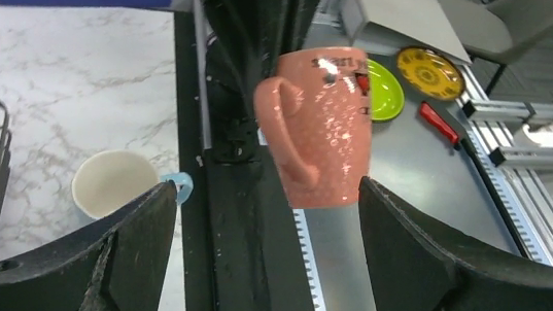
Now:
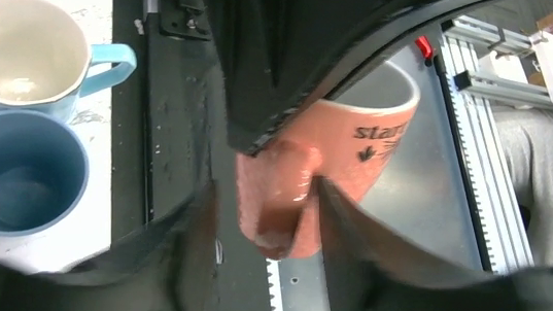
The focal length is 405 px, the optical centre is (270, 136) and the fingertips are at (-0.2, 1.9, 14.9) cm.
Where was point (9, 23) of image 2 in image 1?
[109, 170]
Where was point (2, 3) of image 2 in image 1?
[104, 158]
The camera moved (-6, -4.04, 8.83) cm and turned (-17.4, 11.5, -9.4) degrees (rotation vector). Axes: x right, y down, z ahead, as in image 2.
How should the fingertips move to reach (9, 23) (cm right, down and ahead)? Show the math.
Same point in image 1: (109, 170)
Lens distortion: small, but the shift is too small to rely on once the turn is undone
Depth by eye: about 28.2 cm
Right of the camera: about -18.4 cm
Down from the camera: about -8.0 cm
From the fingertips = (right, down, depth) - fingertips = (-18.4, -8.0, 28.2) - (-0.2, 1.9, 14.9) = (-18.2, -9.9, 13.3) cm
Between the fingers? no
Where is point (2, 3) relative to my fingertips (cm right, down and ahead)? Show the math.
Same point in image 1: (104, 158)
Lens distortion: small, but the shift is too small to rely on once the turn is undone
Depth by eye: about 26.5 cm
Right of the camera: about -17.8 cm
Down from the camera: about -8.8 cm
From the fingertips = (right, down, depth) - fingertips = (-17.8, -8.8, 26.5) - (-0.2, 1.9, 14.9) = (-17.6, -10.7, 11.6) cm
Between the fingers? no
